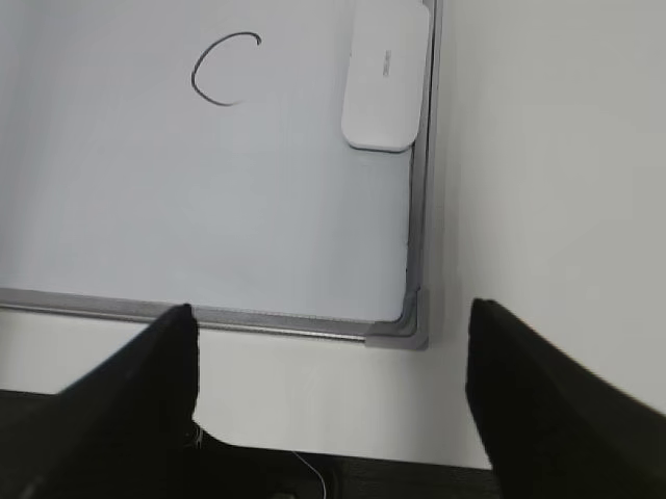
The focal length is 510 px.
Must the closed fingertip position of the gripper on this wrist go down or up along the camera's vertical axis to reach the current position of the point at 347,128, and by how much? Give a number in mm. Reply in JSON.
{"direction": "up", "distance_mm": 109}

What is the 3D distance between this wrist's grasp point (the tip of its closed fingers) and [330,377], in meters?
0.282

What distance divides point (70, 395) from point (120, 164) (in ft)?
1.276

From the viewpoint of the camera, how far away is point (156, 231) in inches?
16.52

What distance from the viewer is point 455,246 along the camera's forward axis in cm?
40.8

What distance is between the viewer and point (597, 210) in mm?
408

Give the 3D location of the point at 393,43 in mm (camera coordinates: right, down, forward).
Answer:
(51, -163, 445)

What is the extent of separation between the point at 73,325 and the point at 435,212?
30.4cm

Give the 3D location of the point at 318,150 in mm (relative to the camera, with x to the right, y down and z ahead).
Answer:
(-14, -68, 428)

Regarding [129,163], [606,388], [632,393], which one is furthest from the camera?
[129,163]

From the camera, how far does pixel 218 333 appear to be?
402 mm

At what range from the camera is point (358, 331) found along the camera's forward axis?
0.385 meters

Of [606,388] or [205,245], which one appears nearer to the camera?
[606,388]

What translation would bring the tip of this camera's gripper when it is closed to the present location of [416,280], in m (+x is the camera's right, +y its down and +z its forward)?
(0.064, 0.013, 0.271)

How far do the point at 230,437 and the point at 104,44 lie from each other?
0.357m

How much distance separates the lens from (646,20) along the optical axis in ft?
1.459

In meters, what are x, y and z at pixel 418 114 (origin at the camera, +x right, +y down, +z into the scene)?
(0.069, -0.096, 0.422)

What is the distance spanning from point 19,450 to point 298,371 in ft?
1.097

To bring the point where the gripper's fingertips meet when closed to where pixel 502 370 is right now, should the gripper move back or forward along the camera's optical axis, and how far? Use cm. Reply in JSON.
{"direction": "back", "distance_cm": 2.4}

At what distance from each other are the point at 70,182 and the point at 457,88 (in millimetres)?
338

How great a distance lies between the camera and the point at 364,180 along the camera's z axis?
41.7 centimetres

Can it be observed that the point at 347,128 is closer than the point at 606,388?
No

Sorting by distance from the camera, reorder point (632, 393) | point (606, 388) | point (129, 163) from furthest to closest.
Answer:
point (129, 163) → point (632, 393) → point (606, 388)

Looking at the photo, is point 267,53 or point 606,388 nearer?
point 606,388

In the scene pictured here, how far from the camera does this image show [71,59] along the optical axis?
0.462 m

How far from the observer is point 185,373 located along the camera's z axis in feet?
0.364

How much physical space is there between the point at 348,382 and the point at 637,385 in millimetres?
210
